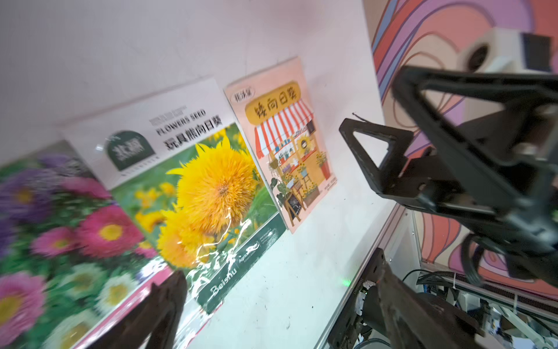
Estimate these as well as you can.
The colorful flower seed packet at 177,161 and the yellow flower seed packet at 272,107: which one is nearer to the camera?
It's the colorful flower seed packet.
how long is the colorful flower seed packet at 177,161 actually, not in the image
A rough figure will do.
175 mm, roughly.
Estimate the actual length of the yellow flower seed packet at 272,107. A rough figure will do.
It's 173 mm long.
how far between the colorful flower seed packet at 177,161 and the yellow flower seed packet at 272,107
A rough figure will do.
I'd say 114 mm.
